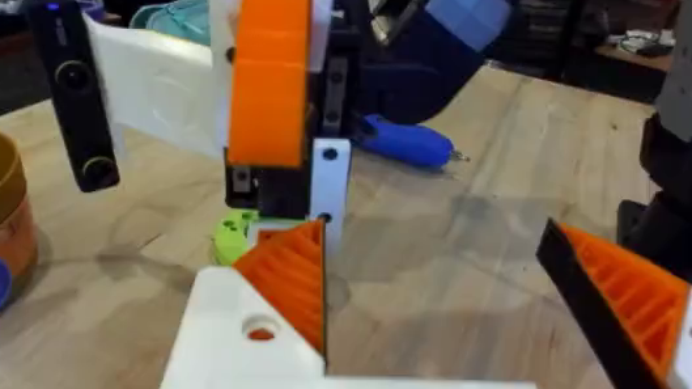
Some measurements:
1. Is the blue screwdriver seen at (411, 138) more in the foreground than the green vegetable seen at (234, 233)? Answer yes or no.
No
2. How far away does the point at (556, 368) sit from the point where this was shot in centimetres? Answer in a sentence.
From the lens, the point at (556, 368) is about 35.1 cm away.
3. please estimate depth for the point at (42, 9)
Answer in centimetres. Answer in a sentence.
The distance from the camera to the point at (42, 9) is 21.3 cm.
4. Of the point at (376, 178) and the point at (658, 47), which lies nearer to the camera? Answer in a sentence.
Of the point at (376, 178) and the point at (658, 47), the one in front from the camera's view is the point at (376, 178).
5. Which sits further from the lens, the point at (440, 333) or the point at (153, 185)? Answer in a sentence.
When the point at (153, 185) and the point at (440, 333) are compared by camera distance, the farther is the point at (153, 185).
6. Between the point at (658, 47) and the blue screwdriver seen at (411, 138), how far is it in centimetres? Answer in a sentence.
The estimated distance from the point at (658, 47) to the blue screwdriver seen at (411, 138) is 148.5 cm.
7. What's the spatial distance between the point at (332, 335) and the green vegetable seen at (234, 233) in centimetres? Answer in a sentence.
The direct distance between the point at (332, 335) and the green vegetable seen at (234, 233) works out to 12.5 cm.
